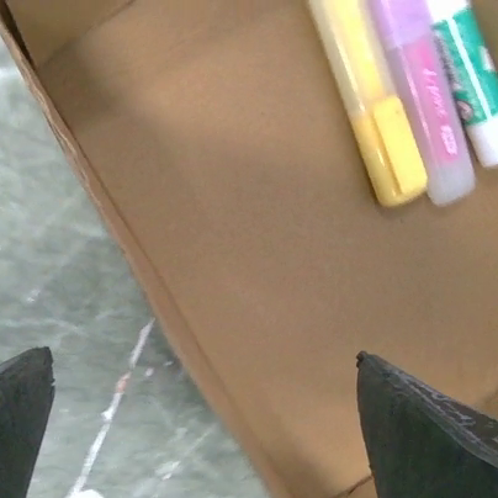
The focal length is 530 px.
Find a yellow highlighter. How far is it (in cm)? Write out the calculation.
Pixel: (385, 136)
Endpoints: (346, 105), (395, 88)
Apparent size = √((395 − 346)² + (105 − 88)²) = 52 px
True size ≈ 2.1 cm
Distance from the camera = focal length × true size ÷ apparent size = 530 × 2.1 ÷ 52 = 21.4 cm
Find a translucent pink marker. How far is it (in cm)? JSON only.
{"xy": [435, 116], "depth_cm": 22.9}
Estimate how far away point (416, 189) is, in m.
0.232
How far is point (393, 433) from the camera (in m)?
0.116
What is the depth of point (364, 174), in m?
0.244
